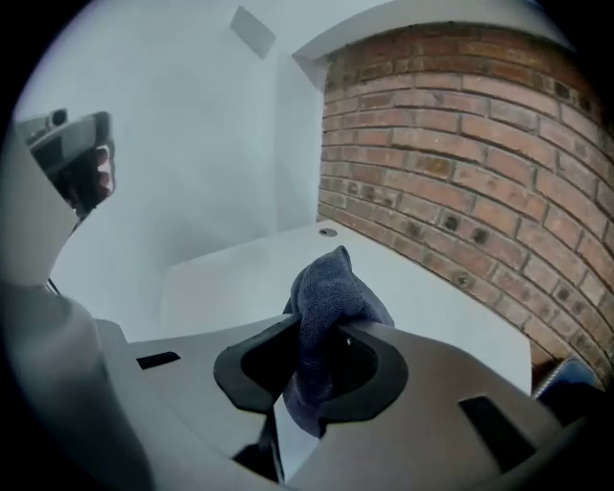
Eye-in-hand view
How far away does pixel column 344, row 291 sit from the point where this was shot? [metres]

0.094 m.

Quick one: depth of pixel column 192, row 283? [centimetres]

27.7 cm.

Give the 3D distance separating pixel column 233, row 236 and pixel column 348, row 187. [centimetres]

47.1 cm.

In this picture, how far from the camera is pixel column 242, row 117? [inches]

14.4 in.

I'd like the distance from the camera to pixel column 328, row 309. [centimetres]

8.8 cm.

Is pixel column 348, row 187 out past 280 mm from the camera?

Yes.

